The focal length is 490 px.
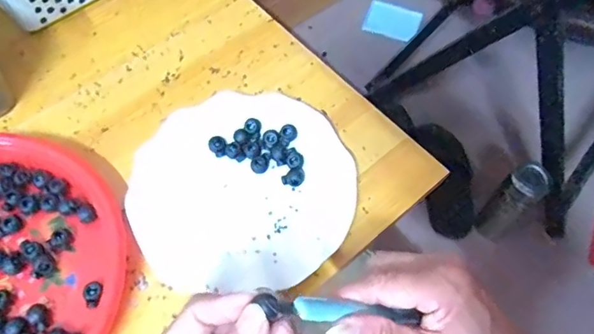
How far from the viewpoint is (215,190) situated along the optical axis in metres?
0.422

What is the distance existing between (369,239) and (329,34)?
38.61 inches

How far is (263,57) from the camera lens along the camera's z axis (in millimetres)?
504

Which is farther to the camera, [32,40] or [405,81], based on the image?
[405,81]

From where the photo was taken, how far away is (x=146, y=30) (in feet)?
1.714

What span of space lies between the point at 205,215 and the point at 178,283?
63 mm

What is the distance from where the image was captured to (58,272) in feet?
1.263

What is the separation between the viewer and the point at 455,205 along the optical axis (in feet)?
3.580

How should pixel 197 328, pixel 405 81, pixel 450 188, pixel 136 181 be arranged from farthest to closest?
pixel 405 81
pixel 450 188
pixel 136 181
pixel 197 328

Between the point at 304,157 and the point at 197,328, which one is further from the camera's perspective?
the point at 304,157

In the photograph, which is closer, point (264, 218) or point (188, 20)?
point (264, 218)

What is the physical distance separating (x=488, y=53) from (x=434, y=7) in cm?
19.7

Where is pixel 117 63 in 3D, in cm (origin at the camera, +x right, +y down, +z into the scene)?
(-18.3, -10.6, 49.7)

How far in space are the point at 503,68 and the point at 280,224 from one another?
81.1cm

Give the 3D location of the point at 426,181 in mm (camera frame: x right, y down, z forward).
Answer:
(115, 13, 431)

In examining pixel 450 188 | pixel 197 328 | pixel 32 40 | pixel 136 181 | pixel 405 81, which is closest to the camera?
pixel 197 328

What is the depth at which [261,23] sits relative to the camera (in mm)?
525

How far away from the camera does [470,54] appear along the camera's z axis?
1.049 meters

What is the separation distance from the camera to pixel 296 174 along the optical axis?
42.0cm

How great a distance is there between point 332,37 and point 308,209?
97.8cm

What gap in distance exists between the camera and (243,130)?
0.438 meters

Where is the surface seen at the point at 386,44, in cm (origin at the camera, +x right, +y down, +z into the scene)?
(22.1, -30.1, 120.3)

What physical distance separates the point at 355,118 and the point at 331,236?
0.130 meters
